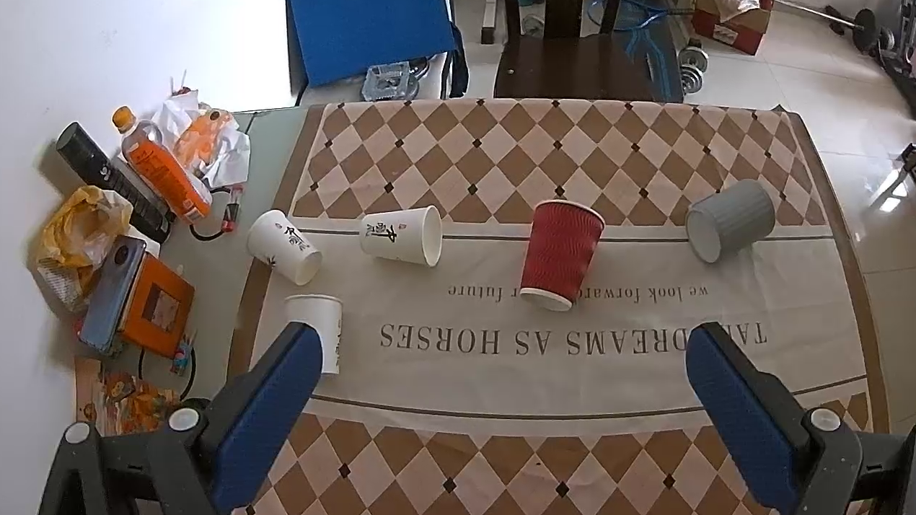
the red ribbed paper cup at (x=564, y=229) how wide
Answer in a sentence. Edge to edge, the red ribbed paper cup at (x=564, y=229) spans 7.5 centimetres.
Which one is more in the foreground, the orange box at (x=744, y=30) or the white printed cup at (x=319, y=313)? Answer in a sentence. Out of the orange box at (x=744, y=30) and the white printed cup at (x=319, y=313), closest to the camera is the white printed cup.
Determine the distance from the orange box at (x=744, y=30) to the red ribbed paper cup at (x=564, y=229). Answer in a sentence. The distance separating the orange box at (x=744, y=30) and the red ribbed paper cup at (x=564, y=229) is roughly 200.3 centimetres.
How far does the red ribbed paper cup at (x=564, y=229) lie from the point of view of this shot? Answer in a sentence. Along the camera's viewing axis, the red ribbed paper cup at (x=564, y=229) is 50.8 centimetres out.
